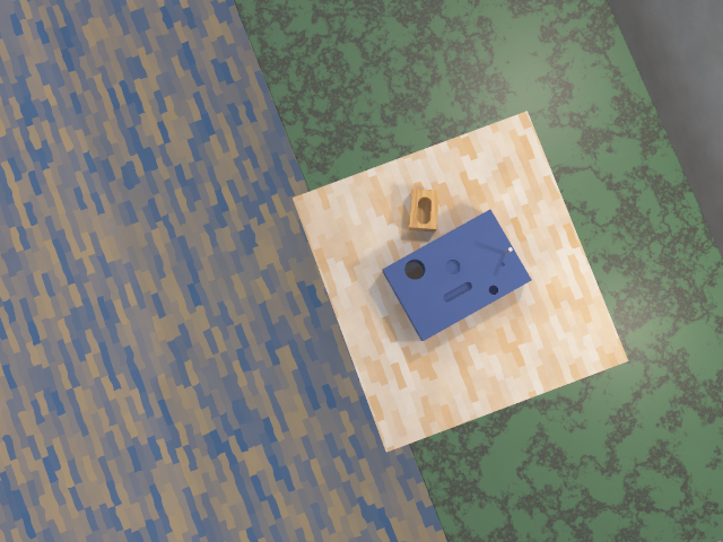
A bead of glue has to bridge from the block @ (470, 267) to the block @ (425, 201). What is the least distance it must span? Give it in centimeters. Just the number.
1.5
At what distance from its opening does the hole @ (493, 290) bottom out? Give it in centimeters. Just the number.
1.5
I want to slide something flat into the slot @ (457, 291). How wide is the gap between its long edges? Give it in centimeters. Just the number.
1.4
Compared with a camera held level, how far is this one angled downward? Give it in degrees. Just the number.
85
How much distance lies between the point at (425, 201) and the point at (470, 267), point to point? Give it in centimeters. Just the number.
14.0
